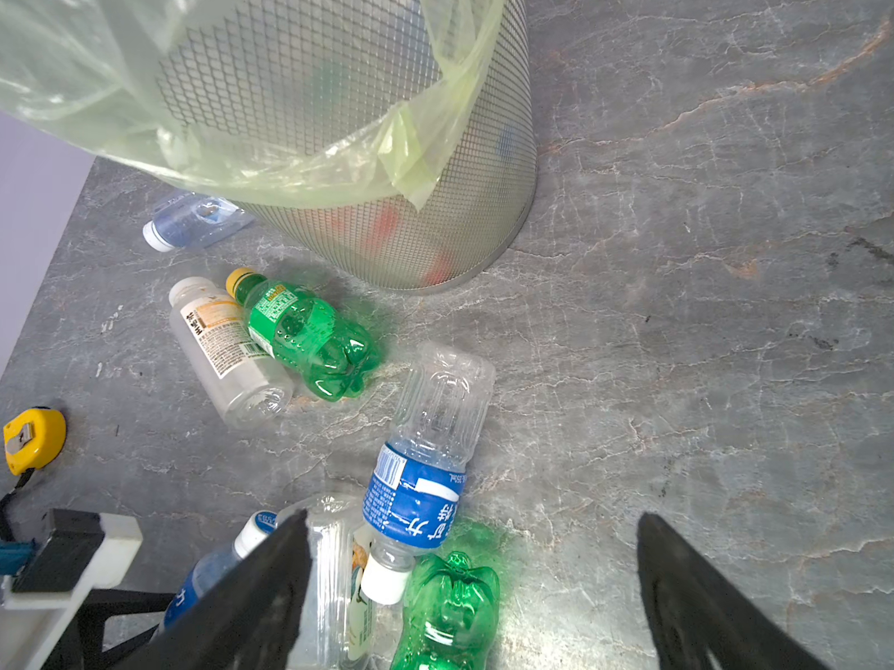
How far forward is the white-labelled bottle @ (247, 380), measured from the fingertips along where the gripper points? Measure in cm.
19.4

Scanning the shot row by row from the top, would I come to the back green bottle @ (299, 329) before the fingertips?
yes

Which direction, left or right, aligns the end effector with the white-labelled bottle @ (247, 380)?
left

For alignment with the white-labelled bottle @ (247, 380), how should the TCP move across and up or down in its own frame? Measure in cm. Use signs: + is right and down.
[-18.0, 9.2]

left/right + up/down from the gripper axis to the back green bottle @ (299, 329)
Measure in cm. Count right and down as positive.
[-13.3, 5.3]

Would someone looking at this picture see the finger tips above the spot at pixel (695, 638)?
yes

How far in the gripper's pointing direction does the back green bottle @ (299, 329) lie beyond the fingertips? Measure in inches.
8.0

